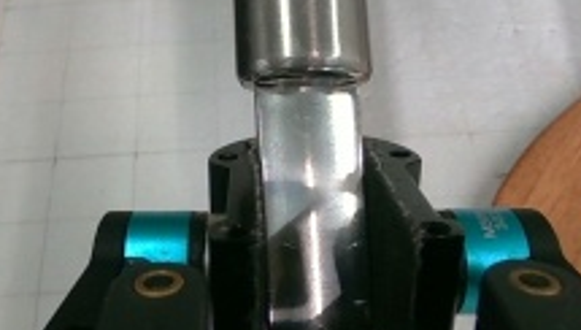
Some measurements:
**Compute the depth of point (390, 68) in camera coordinates.
1: 7.1 in 2: 13.6 in**
1

**Can you tell me which is farther away, point (512, 325) or point (287, 71)?
1: point (512, 325) 2: point (287, 71)**
2

**I want to know how far point (260, 182) is from the camera.
1: 6.6 in 2: 3.8 in**
2

**What's the depth to point (563, 63)?
1: 7.2 in 2: 5.1 in**
1

**Which one is more distant from the lens: point (249, 312) or point (14, 112)?
1: point (14, 112) 2: point (249, 312)**
1

**How far would I have to move to get from point (14, 112) to point (563, 63) in a straight line?
1: 6.6 in 2: 11.7 in**
1

